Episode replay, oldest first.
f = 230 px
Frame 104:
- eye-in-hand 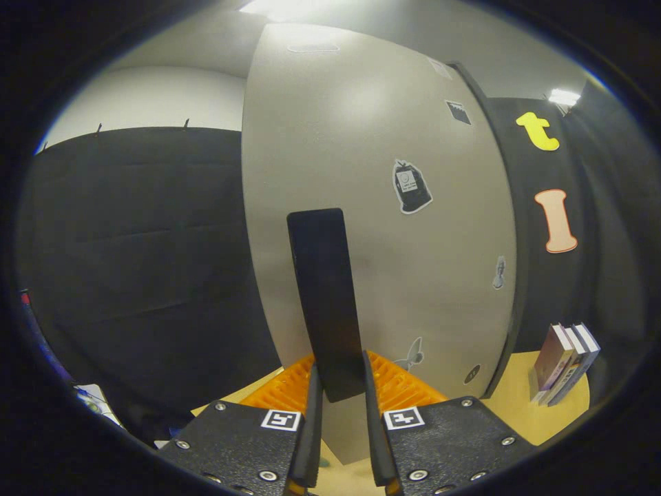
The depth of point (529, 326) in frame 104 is 60.9 cm.
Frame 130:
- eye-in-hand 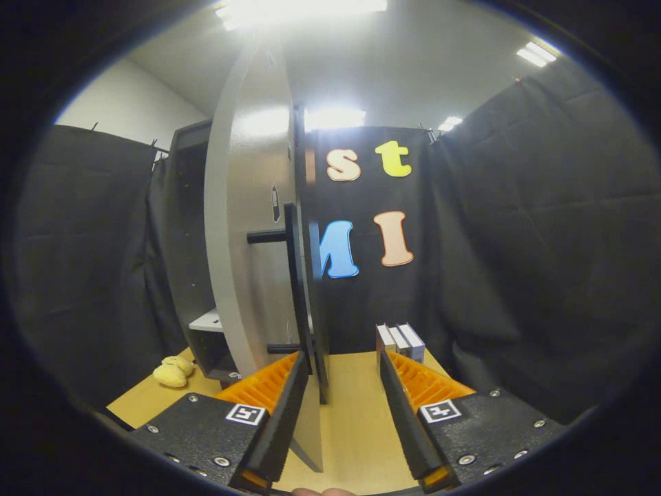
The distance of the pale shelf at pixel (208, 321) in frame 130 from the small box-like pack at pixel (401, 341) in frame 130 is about 51.5 cm.
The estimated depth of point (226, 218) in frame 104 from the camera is 110.9 cm.
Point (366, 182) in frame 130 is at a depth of 106.7 cm.
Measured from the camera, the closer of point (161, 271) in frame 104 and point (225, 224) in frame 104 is point (161, 271) in frame 104.
